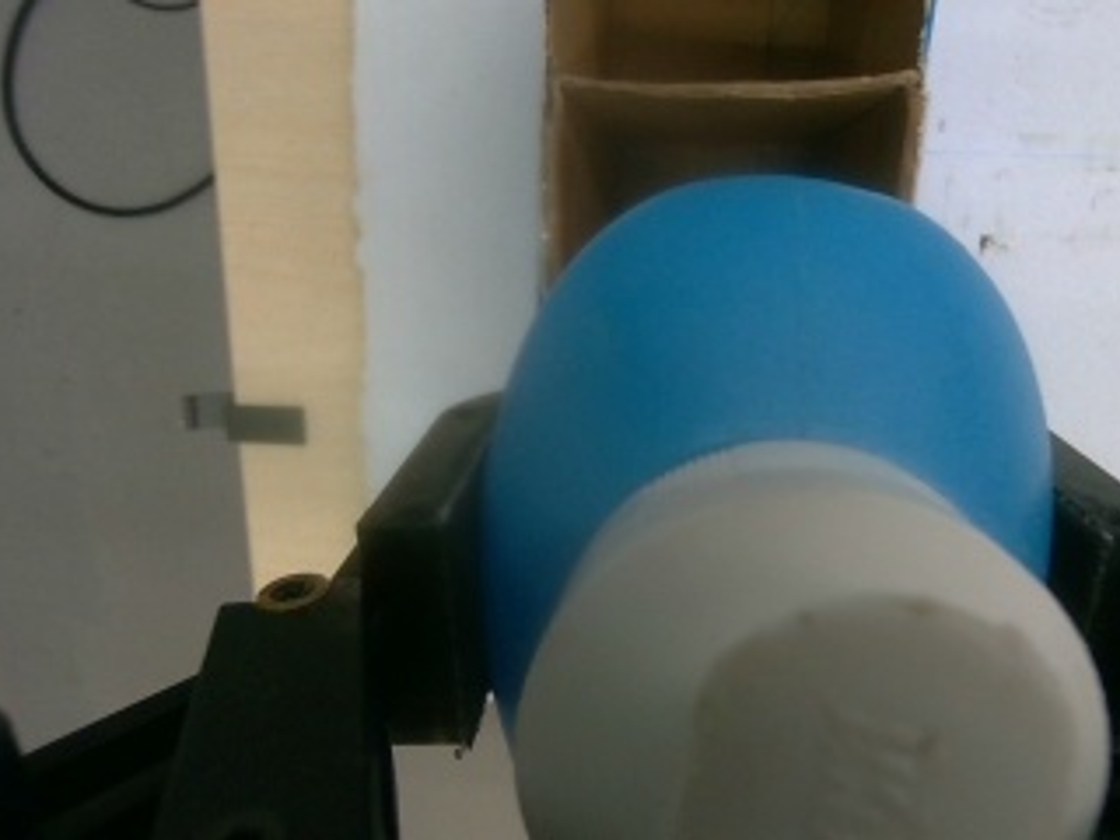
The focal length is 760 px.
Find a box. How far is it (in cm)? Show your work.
Position in the image: (705, 89)
Edge pixels: (547, 141), (915, 141)
Apparent span = 915 − 547 = 368 px
Real span ≈ 9.8 cm
Distance = focal length × real span ÷ apparent span = 760 × 9.8 ÷ 368 = 20.2 cm
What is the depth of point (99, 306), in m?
1.097
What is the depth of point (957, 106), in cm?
35.0
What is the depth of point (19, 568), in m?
1.194
